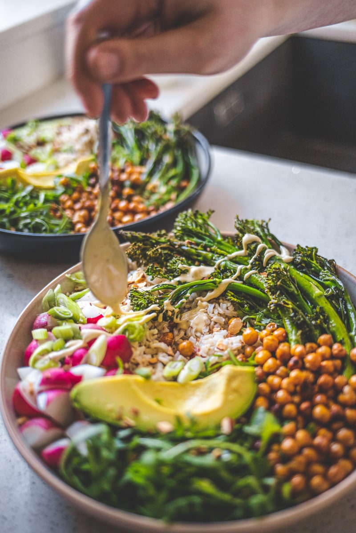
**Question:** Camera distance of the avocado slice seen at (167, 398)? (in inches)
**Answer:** 17.3 inches

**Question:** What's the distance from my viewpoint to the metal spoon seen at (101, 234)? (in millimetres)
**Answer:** 479 millimetres

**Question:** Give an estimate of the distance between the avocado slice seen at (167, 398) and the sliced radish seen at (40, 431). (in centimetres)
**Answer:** 7.5 centimetres

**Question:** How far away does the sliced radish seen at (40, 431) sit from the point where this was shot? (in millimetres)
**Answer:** 424 millimetres

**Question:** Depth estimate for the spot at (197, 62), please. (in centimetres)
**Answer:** 45.8 centimetres

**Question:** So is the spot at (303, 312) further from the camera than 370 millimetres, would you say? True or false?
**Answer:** True

